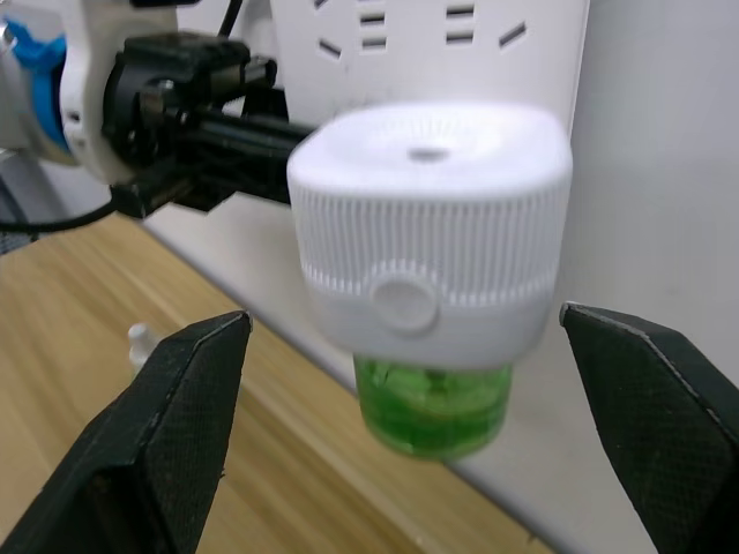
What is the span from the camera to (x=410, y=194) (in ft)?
0.249

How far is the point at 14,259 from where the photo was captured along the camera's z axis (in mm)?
506

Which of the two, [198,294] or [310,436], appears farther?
[198,294]

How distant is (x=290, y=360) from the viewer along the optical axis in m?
0.394

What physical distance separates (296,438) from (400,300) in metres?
0.289

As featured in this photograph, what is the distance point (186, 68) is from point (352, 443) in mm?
276

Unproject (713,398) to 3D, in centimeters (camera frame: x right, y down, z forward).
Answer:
(4.7, 1.7, 6.1)

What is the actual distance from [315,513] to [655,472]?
0.906ft

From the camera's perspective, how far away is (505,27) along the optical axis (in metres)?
0.109

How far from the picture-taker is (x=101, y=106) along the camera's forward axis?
15.4 cm

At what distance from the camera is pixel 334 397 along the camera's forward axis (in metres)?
0.366

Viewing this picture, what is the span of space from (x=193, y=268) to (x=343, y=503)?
31.0 cm

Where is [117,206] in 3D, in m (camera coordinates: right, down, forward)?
(-0.083, -0.024, 0.146)

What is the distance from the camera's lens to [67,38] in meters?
0.146

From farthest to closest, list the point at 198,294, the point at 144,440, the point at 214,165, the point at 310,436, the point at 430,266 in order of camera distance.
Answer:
the point at 198,294
the point at 310,436
the point at 214,165
the point at 430,266
the point at 144,440

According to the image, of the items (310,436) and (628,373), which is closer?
(628,373)

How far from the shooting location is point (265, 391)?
0.374 m

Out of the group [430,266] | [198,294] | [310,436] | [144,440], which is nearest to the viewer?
[144,440]

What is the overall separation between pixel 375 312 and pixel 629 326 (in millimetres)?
47

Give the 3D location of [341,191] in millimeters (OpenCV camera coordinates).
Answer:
(-5, -15, 80)

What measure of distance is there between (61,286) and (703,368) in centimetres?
55.5

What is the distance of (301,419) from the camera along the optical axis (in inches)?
13.94
